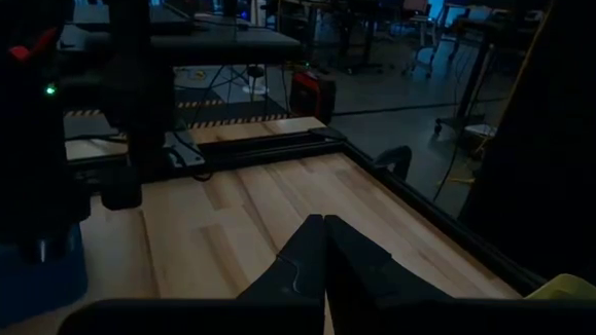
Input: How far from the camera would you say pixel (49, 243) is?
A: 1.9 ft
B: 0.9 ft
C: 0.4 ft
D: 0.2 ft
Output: B: 0.9 ft
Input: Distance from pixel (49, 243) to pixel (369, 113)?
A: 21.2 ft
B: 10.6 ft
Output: B: 10.6 ft
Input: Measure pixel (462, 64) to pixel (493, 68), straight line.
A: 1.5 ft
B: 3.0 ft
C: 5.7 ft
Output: C: 5.7 ft
